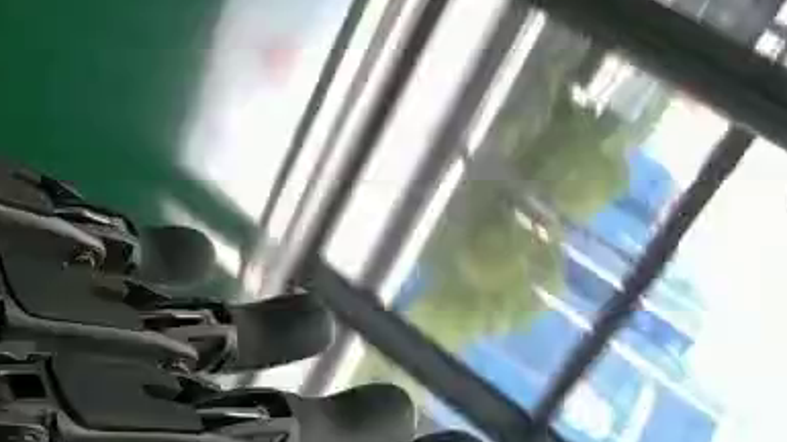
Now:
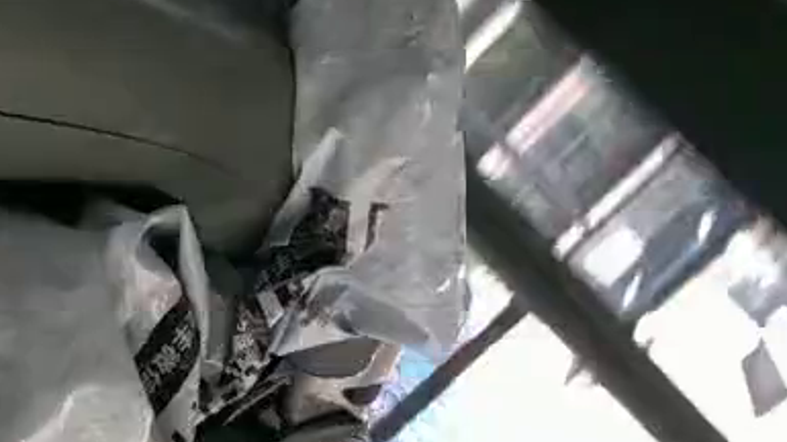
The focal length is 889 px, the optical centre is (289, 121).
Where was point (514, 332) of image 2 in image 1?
[729, 164]
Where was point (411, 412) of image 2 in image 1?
[640, 273]
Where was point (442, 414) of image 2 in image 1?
[674, 267]
